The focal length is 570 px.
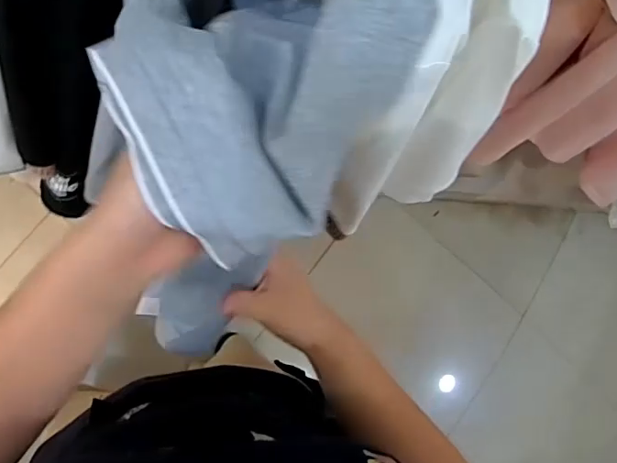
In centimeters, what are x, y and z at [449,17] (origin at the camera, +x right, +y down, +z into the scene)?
(9.6, -13.2, 33.6)

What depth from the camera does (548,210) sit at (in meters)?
1.591

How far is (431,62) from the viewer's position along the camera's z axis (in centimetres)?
35.8

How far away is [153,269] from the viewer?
28.6cm

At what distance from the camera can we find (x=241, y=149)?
0.818 feet

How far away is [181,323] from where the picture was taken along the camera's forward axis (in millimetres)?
497

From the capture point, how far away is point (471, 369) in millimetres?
1533

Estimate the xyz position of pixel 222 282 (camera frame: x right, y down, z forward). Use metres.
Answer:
(-0.068, 0.041, 0.447)

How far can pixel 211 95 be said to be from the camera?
0.242 meters

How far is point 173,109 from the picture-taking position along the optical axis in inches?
9.47

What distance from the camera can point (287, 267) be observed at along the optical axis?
43.2cm
